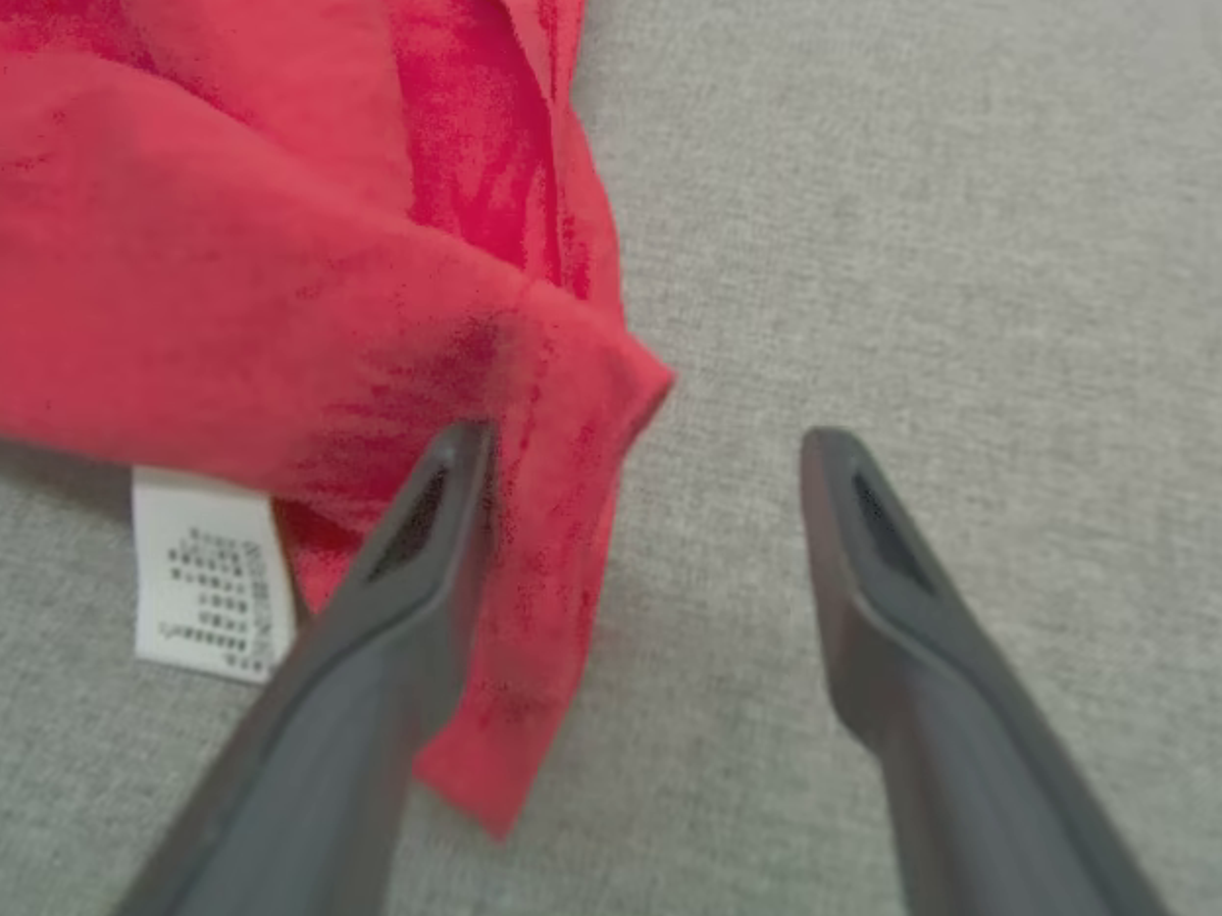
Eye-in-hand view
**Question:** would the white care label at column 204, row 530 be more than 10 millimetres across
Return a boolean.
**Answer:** true

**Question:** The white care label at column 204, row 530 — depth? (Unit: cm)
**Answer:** 13.9 centimetres

